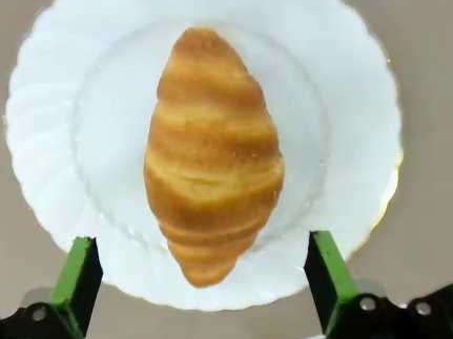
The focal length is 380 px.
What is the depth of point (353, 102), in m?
0.176
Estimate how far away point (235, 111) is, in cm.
16.3
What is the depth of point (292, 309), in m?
0.247
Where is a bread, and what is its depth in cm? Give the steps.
Location: (213, 169)
Edges: (144, 168), (278, 140)
Size in pixels = sqrt((278 - 144)**2 + (168 - 140)**2) = 137 px
Actual size ~ 6.4 cm
Depth = focal length * actual size / size in pixels = 380 * 6.4 / 137 = 17.8 cm
